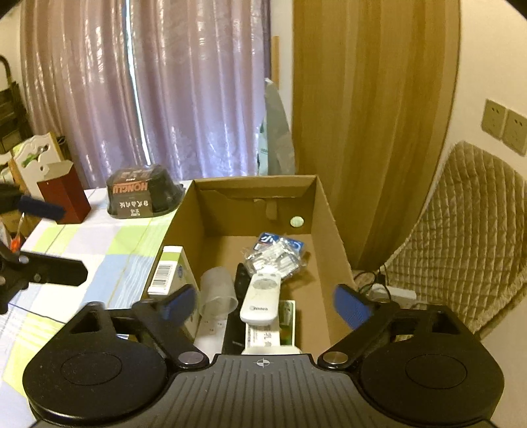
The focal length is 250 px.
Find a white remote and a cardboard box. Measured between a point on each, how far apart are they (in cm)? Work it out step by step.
White remote: pixel (259, 309), depth ≈ 25.9 cm
Cardboard box: pixel (222, 216), depth ≈ 44.1 cm
Difference across the image ≈ 13.0 cm
Depth difference = 44.1 - 25.9 = 18.2 cm
Straight-line distance = sqrt(difference across the image^2 + depth difference^2) = sqrt(13.0^2 + 18.2^2) = 22.4 cm
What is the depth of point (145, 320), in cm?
7.2
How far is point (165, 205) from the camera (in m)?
0.53
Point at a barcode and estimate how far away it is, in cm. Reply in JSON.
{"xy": [163, 271], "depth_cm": 24.9}
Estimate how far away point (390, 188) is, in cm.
70.3
